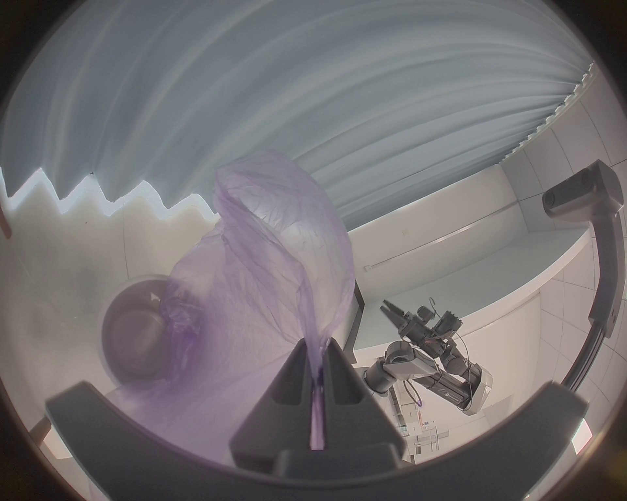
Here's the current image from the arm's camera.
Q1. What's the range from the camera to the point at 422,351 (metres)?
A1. 0.33 m

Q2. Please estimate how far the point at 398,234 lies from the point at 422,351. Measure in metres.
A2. 1.86 m

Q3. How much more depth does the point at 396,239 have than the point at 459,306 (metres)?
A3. 0.86 m

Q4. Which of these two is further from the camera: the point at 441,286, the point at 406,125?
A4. the point at 441,286

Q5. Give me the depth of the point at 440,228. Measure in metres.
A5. 1.75 m

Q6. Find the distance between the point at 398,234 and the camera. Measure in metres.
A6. 1.96 m

